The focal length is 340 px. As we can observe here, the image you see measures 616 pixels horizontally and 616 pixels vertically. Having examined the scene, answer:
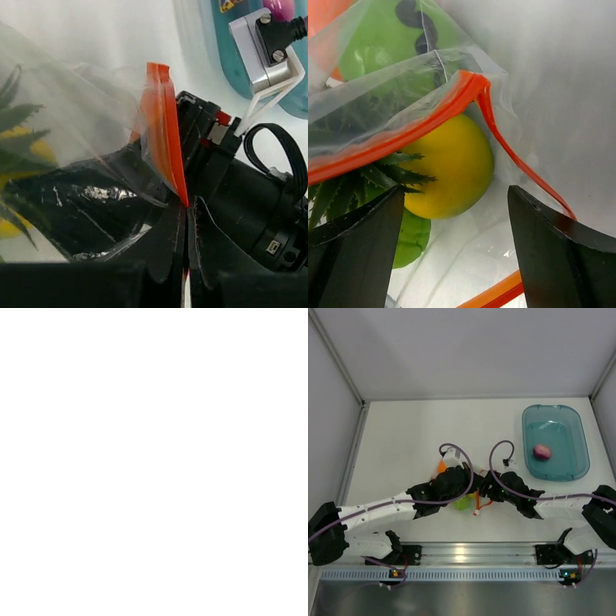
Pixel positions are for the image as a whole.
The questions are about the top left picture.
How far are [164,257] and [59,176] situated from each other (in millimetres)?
119

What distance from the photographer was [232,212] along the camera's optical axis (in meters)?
0.17

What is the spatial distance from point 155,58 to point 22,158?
0.16m

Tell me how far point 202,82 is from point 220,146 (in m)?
0.23

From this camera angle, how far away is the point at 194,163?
0.528ft

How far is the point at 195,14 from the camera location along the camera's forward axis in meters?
0.38

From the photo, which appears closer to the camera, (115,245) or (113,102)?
(115,245)

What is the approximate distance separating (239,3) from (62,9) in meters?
0.17

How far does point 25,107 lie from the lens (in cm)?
27.3

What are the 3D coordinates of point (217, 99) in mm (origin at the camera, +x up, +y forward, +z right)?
(61, 378, 72)

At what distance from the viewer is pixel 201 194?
162 millimetres

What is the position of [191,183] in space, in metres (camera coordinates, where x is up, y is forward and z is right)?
(-0.014, 0.162, 0.018)

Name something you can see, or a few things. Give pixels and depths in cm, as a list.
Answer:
- zip strip (164,127): 14.5 cm

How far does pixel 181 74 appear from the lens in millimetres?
354

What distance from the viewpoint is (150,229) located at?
103 mm

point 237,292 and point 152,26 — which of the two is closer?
point 237,292

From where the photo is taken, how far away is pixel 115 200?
0.17m

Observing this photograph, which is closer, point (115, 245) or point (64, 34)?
point (115, 245)
